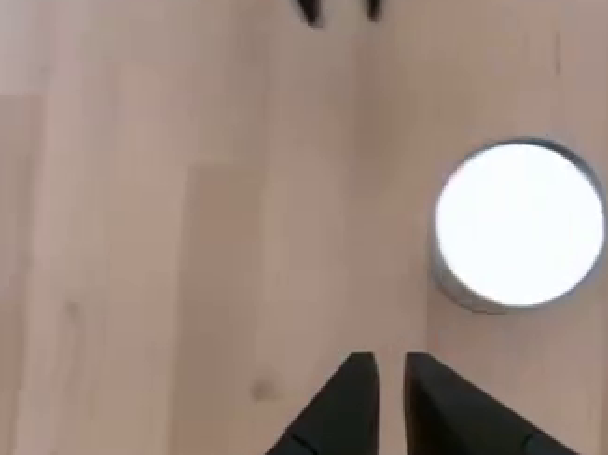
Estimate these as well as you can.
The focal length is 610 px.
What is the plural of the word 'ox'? Oxen
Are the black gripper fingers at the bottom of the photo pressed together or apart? They are apart, with a gap between their tips.
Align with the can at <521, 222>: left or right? right
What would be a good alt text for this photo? A round object with a bright white top sits on a pale wooden surface near black gripper fingers.
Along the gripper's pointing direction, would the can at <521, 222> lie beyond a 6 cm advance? yes
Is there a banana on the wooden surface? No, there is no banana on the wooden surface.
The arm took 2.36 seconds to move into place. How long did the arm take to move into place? 2.36 seconds
